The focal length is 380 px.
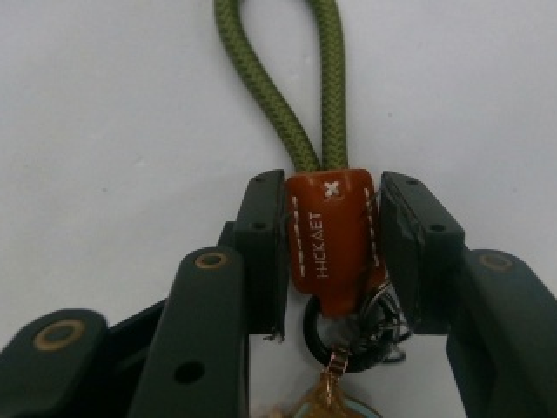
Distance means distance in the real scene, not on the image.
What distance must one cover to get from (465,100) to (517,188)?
3.2 cm

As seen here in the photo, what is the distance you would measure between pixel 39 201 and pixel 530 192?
0.15 metres

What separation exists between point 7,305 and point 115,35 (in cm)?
8.4

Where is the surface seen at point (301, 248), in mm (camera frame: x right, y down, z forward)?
(6, 10, 95)

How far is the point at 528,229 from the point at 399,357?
57 millimetres

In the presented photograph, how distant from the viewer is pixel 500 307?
5.7 cm

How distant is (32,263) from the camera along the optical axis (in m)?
0.12

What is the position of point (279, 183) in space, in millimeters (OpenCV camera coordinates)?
(0, -6, 92)

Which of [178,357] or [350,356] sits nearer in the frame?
[178,357]

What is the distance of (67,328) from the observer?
6.0 centimetres

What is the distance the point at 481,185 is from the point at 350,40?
0.06 meters

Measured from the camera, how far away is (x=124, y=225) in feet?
0.37

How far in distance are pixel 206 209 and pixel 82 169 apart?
37 mm

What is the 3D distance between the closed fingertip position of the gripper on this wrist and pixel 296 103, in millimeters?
28

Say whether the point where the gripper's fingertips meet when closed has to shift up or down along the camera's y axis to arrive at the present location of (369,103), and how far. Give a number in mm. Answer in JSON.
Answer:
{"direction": "up", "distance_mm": 27}

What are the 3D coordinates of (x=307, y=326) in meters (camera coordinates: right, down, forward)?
(0.008, 0.031, 0.100)

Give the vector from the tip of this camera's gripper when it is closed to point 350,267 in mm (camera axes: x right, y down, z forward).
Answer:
(4, 19, -13)

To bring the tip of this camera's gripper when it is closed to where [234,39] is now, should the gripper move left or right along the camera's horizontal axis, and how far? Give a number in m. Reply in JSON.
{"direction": "left", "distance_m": 0.026}

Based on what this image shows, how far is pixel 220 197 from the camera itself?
11.3 cm

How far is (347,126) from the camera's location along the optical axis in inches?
4.39

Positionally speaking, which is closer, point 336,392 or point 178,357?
point 178,357

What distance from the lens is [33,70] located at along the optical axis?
112 millimetres

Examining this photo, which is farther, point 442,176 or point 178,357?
point 442,176

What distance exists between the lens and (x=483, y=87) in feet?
0.36

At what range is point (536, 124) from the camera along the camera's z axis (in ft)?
0.36
